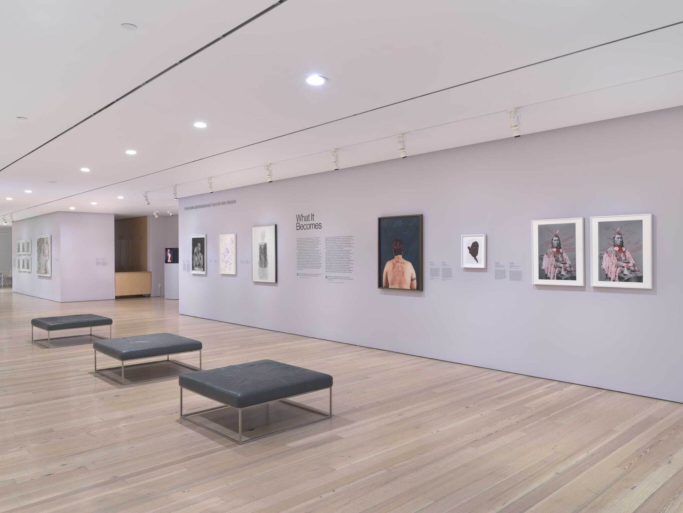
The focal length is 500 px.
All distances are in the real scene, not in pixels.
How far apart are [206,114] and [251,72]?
1577 millimetres

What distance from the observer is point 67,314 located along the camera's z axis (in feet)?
48.0

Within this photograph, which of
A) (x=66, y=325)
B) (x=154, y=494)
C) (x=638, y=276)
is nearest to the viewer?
(x=154, y=494)

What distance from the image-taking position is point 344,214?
9758 mm

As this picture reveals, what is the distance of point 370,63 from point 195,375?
11.8 feet

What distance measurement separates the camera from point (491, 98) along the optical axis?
551 centimetres

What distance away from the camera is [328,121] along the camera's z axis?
657 cm

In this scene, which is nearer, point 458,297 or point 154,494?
point 154,494

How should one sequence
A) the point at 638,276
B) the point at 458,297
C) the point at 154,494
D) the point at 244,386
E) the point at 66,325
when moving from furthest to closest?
1. the point at 66,325
2. the point at 458,297
3. the point at 638,276
4. the point at 244,386
5. the point at 154,494

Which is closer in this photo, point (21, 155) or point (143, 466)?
point (143, 466)

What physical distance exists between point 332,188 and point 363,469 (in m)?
6.76

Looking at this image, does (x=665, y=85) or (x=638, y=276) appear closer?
(x=665, y=85)

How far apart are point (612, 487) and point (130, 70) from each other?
5.38 m

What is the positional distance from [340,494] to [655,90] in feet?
16.5

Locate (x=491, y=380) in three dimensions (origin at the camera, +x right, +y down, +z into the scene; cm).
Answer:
(204, 169, 680)

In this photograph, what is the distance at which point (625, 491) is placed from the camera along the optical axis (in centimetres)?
364

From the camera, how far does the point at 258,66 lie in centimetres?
464

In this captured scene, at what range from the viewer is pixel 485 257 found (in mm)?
7492

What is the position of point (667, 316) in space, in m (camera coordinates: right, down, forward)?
(3.79, 0.69, 5.81)

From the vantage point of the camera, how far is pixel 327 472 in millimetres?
3963

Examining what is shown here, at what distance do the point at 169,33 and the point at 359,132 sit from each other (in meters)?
3.53

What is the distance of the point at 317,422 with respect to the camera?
5.14 meters

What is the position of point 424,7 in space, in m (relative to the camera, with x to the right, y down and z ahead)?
(0.59, -1.76, 3.54)
